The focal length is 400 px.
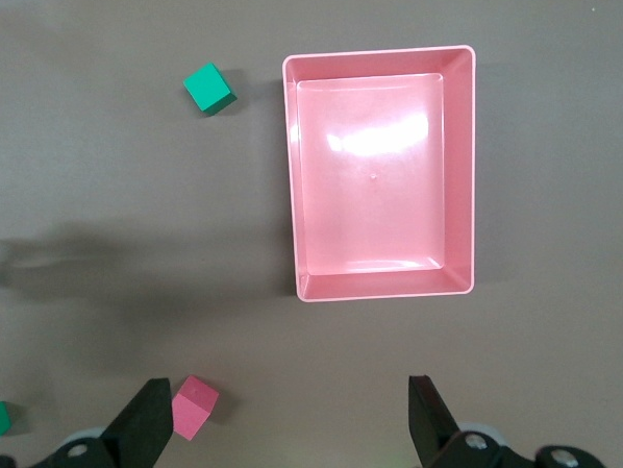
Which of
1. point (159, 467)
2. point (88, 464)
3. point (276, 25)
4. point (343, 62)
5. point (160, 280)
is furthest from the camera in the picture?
point (159, 467)

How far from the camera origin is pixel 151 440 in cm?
13.1

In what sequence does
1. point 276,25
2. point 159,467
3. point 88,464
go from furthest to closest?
point 159,467, point 276,25, point 88,464

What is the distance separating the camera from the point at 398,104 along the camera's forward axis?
1.966ft

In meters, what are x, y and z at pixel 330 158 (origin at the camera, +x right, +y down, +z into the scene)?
(0.029, -0.114, 0.617)

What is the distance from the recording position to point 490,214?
622 millimetres

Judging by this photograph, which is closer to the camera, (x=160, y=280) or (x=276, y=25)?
(x=276, y=25)

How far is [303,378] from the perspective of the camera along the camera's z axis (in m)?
0.677

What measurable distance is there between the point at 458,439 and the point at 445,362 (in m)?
0.609

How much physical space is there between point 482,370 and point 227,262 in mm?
459

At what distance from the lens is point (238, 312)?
660mm

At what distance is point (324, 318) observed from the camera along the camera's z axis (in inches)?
25.89

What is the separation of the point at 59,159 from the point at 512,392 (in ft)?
2.704

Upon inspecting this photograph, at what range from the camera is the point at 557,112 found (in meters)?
0.593

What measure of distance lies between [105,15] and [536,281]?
772mm

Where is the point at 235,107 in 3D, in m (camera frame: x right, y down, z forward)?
(-0.113, -0.189, 0.606)

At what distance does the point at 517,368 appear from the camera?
663 millimetres

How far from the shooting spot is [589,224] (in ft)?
2.032

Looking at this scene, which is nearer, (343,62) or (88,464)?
(88,464)

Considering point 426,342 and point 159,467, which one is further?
point 159,467

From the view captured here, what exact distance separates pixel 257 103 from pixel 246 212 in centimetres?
16.4

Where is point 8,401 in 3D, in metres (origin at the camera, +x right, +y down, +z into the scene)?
(-0.524, 0.291, 0.698)

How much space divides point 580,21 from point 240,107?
510mm
